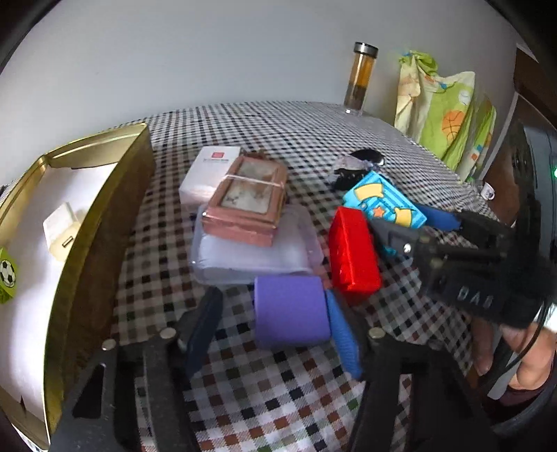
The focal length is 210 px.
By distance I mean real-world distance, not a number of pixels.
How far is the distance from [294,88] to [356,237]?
483 mm

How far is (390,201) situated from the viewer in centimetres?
15.0

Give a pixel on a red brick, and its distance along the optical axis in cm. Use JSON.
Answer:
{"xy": [352, 253], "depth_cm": 11.7}

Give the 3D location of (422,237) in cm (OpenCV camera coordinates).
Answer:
(8.3, 0.0, 9.6)

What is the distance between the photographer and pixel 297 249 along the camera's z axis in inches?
5.05

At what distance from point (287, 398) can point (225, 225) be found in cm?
9.9

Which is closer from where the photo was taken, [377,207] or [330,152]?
[377,207]

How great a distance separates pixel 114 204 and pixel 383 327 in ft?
0.660

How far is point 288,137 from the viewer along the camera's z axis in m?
0.283

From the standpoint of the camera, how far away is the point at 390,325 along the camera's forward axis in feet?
0.393

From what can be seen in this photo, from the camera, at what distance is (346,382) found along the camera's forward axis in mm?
94

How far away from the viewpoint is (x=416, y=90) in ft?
1.480

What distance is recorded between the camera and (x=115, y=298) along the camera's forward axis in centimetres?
10.9

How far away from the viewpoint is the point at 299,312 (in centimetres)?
10.1

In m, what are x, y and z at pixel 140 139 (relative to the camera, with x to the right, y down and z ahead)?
(-0.123, -0.092, 0.155)

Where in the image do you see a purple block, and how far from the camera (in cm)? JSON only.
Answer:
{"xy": [290, 315], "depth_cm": 10.0}

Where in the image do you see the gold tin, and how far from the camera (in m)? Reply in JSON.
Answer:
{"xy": [105, 215], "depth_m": 0.104}

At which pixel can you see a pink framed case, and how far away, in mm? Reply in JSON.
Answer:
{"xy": [247, 201], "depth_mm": 118}

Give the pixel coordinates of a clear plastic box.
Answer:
(253, 250)

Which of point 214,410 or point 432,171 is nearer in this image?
point 214,410

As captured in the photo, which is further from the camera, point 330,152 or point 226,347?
point 330,152

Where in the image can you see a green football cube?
(7, 274)

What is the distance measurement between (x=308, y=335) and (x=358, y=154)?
7.49 inches
